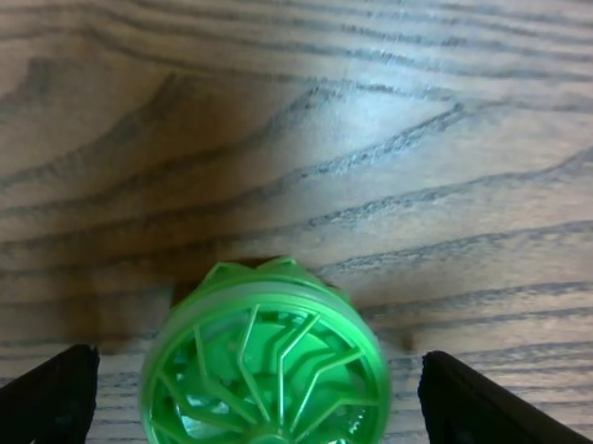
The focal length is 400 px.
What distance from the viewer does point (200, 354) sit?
0.075 metres

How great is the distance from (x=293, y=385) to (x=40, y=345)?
0.224 ft

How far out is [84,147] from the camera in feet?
0.290

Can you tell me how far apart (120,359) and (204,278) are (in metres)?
0.032

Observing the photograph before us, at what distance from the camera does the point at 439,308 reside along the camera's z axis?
106 millimetres

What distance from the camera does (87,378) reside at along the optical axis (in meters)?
0.087

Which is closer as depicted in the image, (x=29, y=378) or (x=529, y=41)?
(x=29, y=378)

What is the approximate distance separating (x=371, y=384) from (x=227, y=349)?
30 millimetres

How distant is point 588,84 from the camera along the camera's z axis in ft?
0.318

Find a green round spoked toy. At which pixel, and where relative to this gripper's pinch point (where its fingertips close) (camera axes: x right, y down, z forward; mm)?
[266,363], offset (3, -6, -16)

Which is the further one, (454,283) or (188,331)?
(454,283)

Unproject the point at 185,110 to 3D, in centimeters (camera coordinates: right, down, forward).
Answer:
(-2.5, -2.5, 8.9)

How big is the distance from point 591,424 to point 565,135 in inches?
3.19

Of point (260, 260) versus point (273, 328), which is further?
point (260, 260)

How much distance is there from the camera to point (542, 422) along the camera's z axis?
0.214 ft

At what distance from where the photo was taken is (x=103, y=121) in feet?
0.288

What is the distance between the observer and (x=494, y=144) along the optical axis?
98mm

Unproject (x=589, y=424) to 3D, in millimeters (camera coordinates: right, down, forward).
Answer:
(81, 56, 118)
